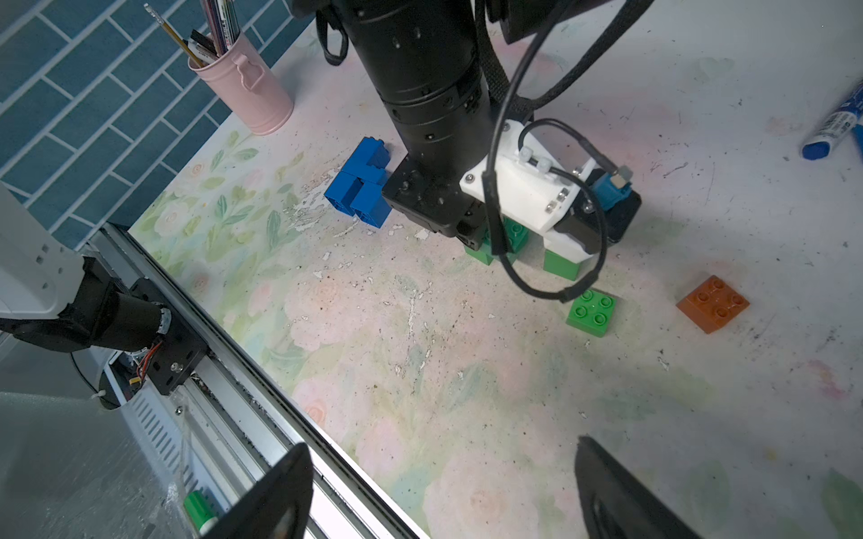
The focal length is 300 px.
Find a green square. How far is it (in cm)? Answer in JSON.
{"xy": [591, 311], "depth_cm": 26.7}
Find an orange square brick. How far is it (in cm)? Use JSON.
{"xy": [714, 304], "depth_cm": 24.3}
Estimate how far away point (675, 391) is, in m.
0.244
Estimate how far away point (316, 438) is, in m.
0.315
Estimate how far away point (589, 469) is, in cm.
8.4
